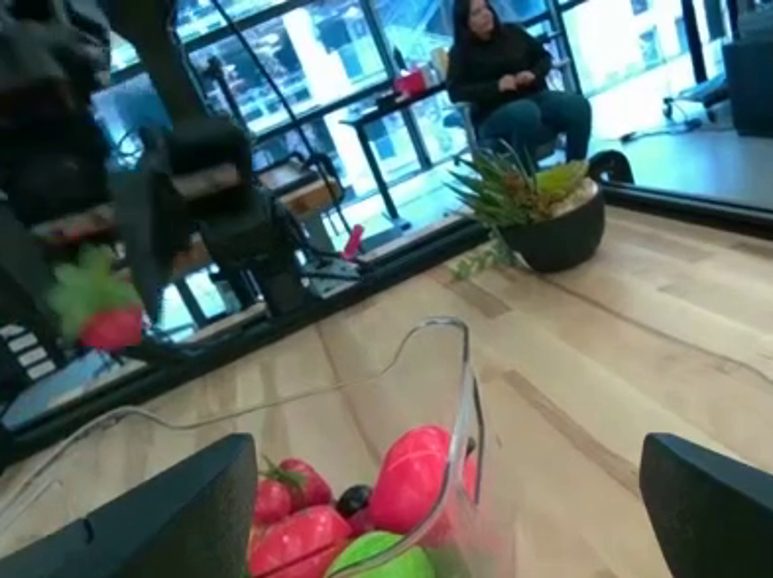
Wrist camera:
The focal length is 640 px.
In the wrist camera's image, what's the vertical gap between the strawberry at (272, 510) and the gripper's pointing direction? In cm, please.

down by 13.7 cm

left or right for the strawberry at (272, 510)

left

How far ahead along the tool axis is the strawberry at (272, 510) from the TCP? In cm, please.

18.7 cm

